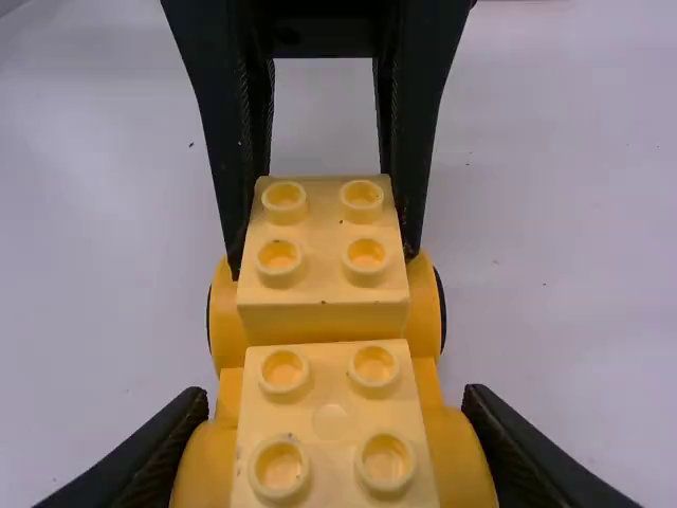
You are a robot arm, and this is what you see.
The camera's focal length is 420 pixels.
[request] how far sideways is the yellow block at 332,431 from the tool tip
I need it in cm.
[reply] left by 0.2cm
